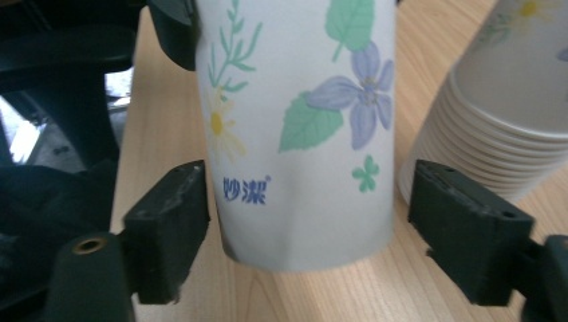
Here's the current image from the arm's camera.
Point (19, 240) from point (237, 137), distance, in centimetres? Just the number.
27.7
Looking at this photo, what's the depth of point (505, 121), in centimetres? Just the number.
13.0
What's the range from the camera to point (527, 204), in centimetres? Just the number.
21.4
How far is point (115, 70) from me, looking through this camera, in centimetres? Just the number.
35.9
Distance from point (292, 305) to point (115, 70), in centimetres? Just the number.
34.4
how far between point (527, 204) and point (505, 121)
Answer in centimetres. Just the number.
12.7
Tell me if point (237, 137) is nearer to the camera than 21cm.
yep
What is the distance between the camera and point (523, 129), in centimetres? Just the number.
12.7
